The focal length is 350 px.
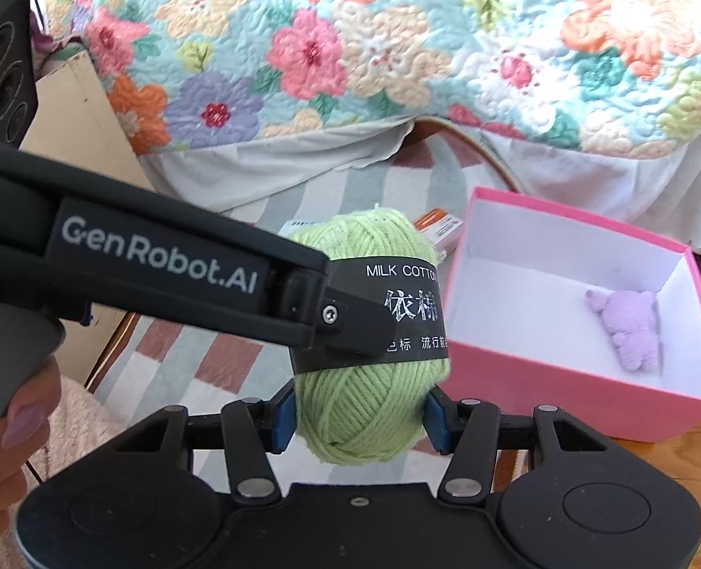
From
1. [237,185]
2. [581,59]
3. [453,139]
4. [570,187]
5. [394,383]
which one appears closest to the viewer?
[394,383]

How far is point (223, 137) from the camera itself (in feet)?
1.723

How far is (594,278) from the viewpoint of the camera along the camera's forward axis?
1.210 ft

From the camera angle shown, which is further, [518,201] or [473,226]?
[473,226]

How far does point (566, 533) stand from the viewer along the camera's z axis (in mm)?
37

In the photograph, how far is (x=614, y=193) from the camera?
32.8 cm

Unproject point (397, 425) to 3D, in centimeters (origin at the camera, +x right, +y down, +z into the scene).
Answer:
(1.6, 4.9, 11.4)

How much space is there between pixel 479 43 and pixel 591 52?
0.425ft

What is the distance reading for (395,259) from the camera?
0.130 meters

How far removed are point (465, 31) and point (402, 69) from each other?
94 mm

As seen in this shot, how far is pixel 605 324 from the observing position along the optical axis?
1.076 ft

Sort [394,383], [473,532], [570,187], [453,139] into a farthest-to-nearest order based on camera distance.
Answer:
[453,139] > [570,187] > [394,383] > [473,532]

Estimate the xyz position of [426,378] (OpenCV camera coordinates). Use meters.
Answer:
(0.026, 0.032, 0.116)

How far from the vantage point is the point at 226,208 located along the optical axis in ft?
1.971

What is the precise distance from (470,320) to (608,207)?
238 millimetres

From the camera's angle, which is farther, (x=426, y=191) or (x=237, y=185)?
(x=237, y=185)

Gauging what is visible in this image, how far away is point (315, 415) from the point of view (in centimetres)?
11.5

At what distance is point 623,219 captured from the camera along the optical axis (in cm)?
33.8

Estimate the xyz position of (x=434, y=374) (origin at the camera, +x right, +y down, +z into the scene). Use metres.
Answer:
(0.030, 0.032, 0.119)

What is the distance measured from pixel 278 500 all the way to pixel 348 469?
283 mm

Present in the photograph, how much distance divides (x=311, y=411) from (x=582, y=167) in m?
0.407

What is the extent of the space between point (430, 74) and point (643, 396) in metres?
0.395

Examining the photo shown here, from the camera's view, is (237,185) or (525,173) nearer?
(525,173)
